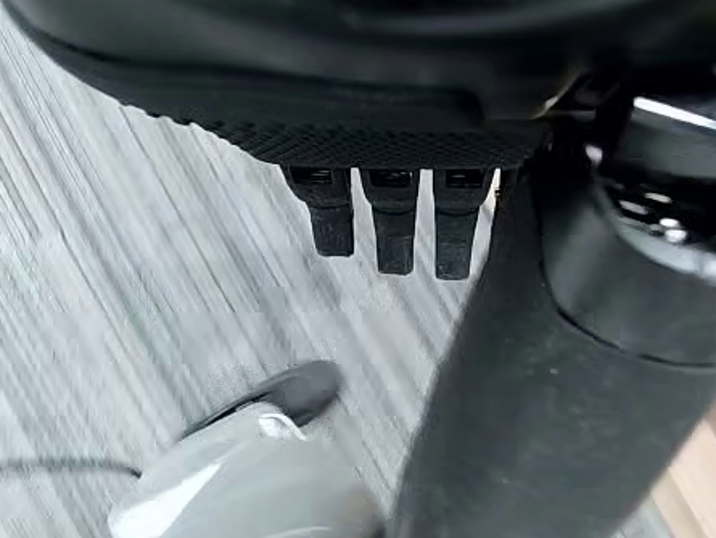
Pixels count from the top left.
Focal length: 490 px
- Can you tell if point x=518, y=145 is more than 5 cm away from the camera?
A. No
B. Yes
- B
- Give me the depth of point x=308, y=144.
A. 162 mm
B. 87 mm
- B
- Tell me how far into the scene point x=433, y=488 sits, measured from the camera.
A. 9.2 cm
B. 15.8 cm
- A
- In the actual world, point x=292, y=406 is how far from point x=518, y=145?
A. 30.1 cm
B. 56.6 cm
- B
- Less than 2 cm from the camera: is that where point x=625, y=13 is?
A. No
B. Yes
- A
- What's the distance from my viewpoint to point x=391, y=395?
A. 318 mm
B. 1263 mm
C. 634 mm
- C
